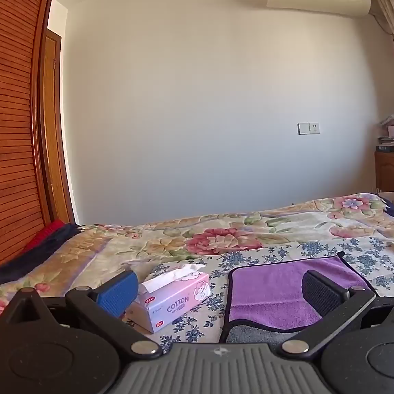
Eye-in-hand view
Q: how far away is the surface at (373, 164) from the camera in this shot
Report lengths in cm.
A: 166.8 cm.
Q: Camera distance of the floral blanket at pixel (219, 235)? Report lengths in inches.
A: 36.0 in.
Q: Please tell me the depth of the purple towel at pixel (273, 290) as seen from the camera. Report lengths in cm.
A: 46.0 cm.
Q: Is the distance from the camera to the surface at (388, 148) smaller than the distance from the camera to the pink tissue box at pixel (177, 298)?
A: No.
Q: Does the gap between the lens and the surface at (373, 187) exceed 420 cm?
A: No.
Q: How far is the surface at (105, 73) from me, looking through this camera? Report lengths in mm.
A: 1760 mm.
